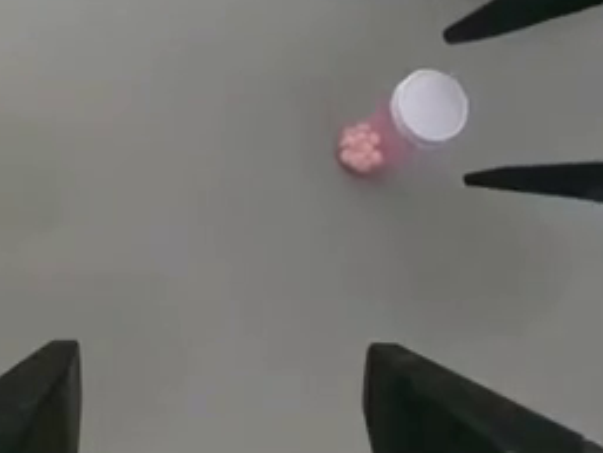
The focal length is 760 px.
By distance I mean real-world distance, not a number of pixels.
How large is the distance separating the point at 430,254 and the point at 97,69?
0.16 metres

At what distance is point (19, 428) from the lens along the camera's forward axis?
72 millimetres

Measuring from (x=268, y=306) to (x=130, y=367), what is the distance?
2.41 inches

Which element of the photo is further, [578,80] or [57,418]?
[578,80]

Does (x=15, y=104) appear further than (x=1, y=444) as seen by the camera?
Yes

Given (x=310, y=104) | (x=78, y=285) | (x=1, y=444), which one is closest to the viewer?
(x=1, y=444)

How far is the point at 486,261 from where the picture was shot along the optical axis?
34.7cm

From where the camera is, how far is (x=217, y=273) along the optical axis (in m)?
0.30

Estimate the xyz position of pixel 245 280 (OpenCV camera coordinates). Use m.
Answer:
(-0.024, 0.022, 0.308)

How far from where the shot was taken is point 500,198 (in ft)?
1.16

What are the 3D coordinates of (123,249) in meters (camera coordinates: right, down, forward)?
(-0.070, 0.009, 0.292)

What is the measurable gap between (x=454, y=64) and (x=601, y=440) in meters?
0.17

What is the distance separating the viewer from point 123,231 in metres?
0.29

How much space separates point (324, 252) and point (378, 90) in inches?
2.99

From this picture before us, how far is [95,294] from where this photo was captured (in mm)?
286

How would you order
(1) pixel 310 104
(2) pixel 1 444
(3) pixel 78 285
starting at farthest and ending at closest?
(1) pixel 310 104 > (3) pixel 78 285 > (2) pixel 1 444

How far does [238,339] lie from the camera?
30.3cm

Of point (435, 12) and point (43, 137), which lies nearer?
point (43, 137)

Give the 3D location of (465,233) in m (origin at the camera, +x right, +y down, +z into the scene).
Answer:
(0.068, 0.003, 0.346)

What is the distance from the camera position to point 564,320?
14.00 inches

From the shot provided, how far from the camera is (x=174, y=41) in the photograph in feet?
1.03

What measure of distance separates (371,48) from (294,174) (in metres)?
0.07

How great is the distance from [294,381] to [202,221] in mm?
74
